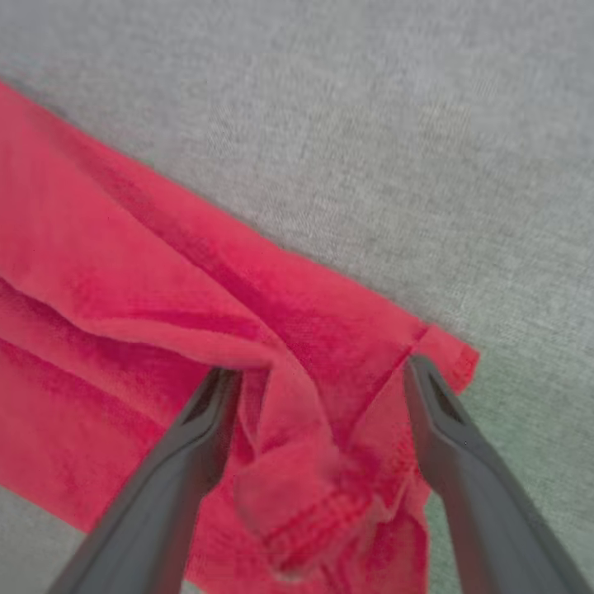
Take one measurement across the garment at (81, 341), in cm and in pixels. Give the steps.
Actual size ~ 12.5 cm
Opposite edges: (3, 485), (170, 181)
Size in pixels = sqrt((170 - 3)**2 + (485 - 181)**2) = 347 px
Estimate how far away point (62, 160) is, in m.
0.137
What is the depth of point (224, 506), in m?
0.130
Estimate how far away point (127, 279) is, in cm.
12.7
